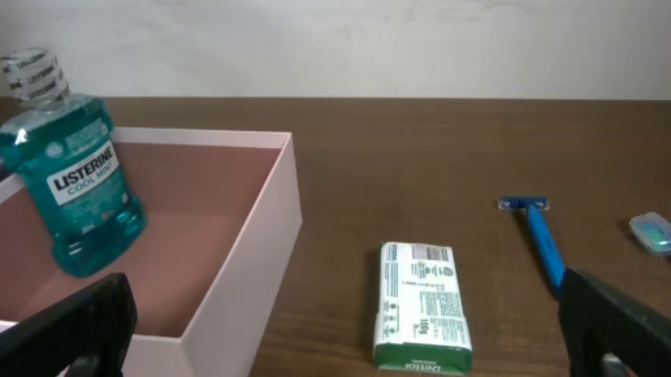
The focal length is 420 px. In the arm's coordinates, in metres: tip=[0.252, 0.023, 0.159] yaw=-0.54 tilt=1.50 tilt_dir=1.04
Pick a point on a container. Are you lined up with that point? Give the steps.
Container: at (254, 254)
Going straight down, the gripper lands: below the picture
Offset right in the picture ≈ -0.057 m
Offset up in the picture ≈ 0.129 m
Picture right, in the arm's axes = (cos(yaw), sin(yaw)) = (cos(-0.54), sin(-0.54)) = (0.858, -0.514)
Picture up, in the arm's axes = (-sin(yaw), cos(yaw)) = (0.514, 0.858)
Move = offset right × picture right + offset up × picture up = -0.057 × (0.858, -0.514) + 0.129 × (0.514, 0.858) = (0.017, 0.140) m
Goal = tip + move = (0.252, 0.023) + (0.017, 0.140) = (0.269, 0.163) m
Distance to move = √(0.017² + 0.140²) = 0.141 m
Lined up (within 0.02 m)? 0.141 ≥ 0.02, so no
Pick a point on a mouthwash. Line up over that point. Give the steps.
Mouthwash: at (70, 190)
Going straight down, the gripper lands: below the picture
Offset right in the picture ≈ -0.197 m
Offset up in the picture ≈ 0.178 m
Picture right, in the arm's axes = (cos(yaw), sin(yaw)) = (cos(-0.54), sin(-0.54)) = (0.858, -0.514)
Picture up, in the arm's axes = (-sin(yaw), cos(yaw)) = (0.514, 0.858)
Move = offset right × picture right + offset up × picture up = -0.197 × (0.858, -0.514) + 0.178 × (0.514, 0.858) = (-0.078, 0.254) m
Goal = tip + move = (0.252, 0.023) + (-0.078, 0.254) = (0.174, 0.277) m
Distance to move = √((-0.078)² + 0.254²) = 0.266 m
Lined up before the move (within 0.02 m)? 0.266 ≥ 0.02, so no
